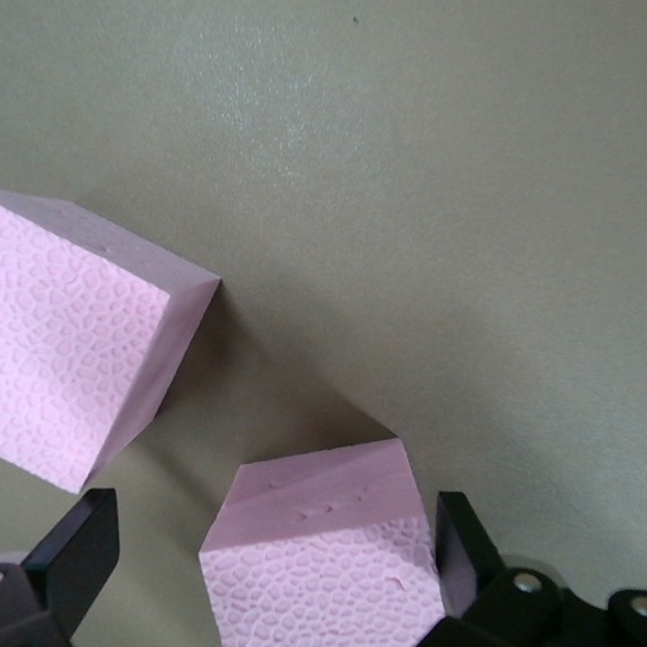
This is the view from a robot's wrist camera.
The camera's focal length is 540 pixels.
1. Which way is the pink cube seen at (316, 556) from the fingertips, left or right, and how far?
Right: 1.2 centimetres
